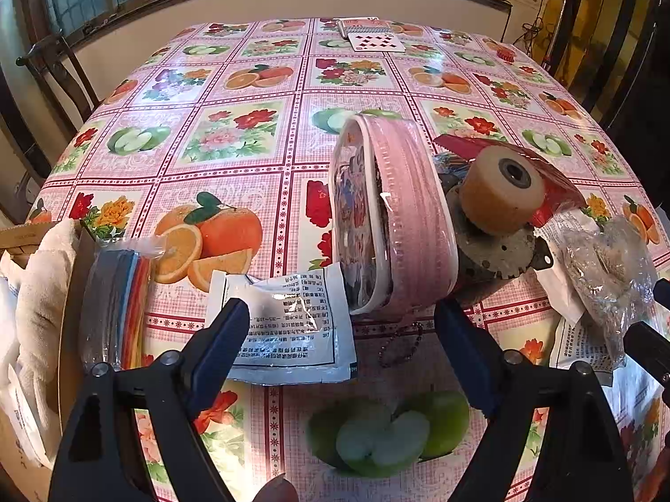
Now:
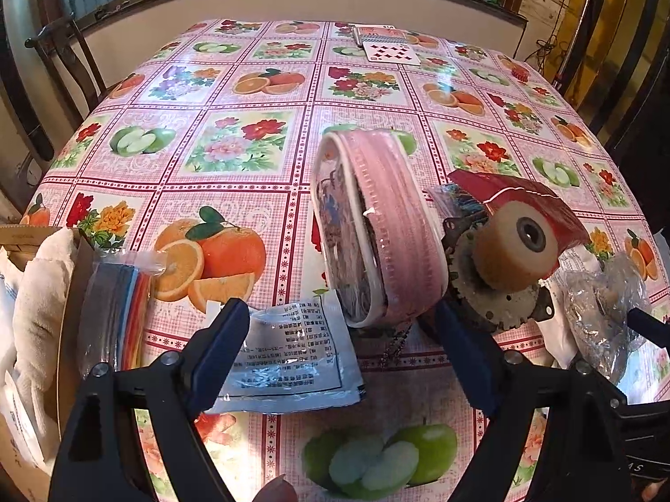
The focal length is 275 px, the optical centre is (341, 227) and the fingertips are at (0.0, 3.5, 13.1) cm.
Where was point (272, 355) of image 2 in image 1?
[269, 325]
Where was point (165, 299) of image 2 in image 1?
[165, 281]
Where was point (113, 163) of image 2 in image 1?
[111, 162]
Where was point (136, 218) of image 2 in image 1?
[135, 209]
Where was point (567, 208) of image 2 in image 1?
[560, 173]
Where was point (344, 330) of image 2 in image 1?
[344, 303]
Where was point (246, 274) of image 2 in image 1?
[243, 251]
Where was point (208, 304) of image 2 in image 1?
[210, 281]
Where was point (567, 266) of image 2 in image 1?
[563, 226]
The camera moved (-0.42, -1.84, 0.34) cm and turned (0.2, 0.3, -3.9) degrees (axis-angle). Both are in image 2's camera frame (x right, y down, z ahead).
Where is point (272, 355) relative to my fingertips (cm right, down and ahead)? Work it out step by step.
In image 1: (269, 325)
Lens distortion: too large to triangulate
Depth: about 12.8 cm
Right of the camera: about -3.6 cm
Down from the camera: about 6.6 cm
Offset = (right, down, depth) - fingertips = (-3.6, 6.6, 12.8) - (0.0, 3.5, 13.1) = (-3.6, 3.1, -0.3) cm
Between the fingers? no
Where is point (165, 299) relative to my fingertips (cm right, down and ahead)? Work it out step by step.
In image 1: (165, 281)
Lens distortion: too large to triangulate
Depth: about 14.8 cm
Right of the camera: about -11.4 cm
Down from the camera: about 4.7 cm
Offset = (right, down, depth) - fingertips = (-11.4, 4.7, 14.8) - (0.0, 3.5, 13.1) = (-11.4, 1.2, 1.7) cm
Between the fingers? no
